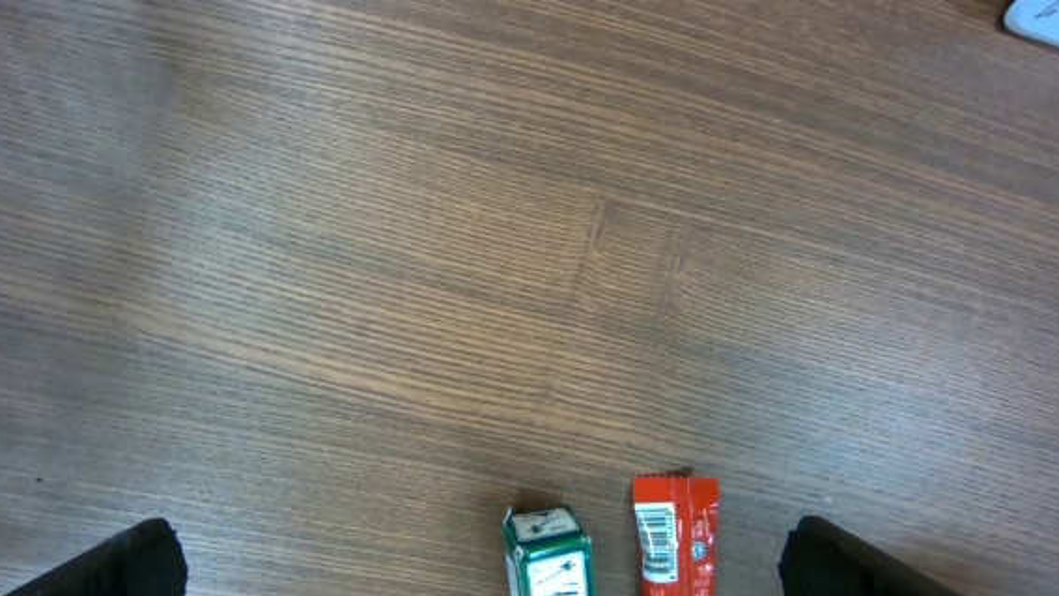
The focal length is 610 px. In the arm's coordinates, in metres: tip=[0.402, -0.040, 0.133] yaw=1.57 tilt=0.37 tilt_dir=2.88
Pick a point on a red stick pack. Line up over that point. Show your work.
Red stick pack: pixel (675, 497)
Going straight down, the gripper lands at: (448, 388)
Gap right in the image ~ 0.092 m
Gap up in the image ~ -0.046 m
Image right, in the arm's axes = (cos(yaw), sin(yaw)) = (cos(1.57), sin(1.57)) = (0.001, 1.000)
Image up, in the arm's axes = (-sin(yaw), cos(yaw)) = (-1.000, 0.001)
Move = gap right * image right + gap up * image up = 0.092 * (0.001, 1.000) + (-0.046) * (-1.000, 0.001) = (0.046, 0.092) m
Target = tip + move = (0.402, -0.040) + (0.046, 0.092) = (0.448, 0.052) m
Distance to move = sqrt(0.046**2 + 0.092**2) = 0.103 m
Already lined up (within 0.02 m)? 0.103 >= 0.02, so no
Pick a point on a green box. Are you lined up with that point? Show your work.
Green box: pixel (550, 548)
Going straight down, the gripper lands at: (448, 388)
Gap right in the image ~ 0.036 m
Gap up in the image ~ -0.056 m
Image right, in the arm's axes = (cos(yaw), sin(yaw)) = (cos(1.57), sin(1.57)) = (0.001, 1.000)
Image up, in the arm's axes = (-sin(yaw), cos(yaw)) = (-1.000, 0.001)
Move = gap right * image right + gap up * image up = 0.036 * (0.001, 1.000) + (-0.056) * (-1.000, 0.001) = (0.056, 0.036) m
Target = tip + move = (0.402, -0.040) + (0.056, 0.036) = (0.458, -0.004) m
Distance to move = sqrt(0.056**2 + 0.036**2) = 0.067 m
Lined up (within 0.02 m)? 0.067 >= 0.02, so no
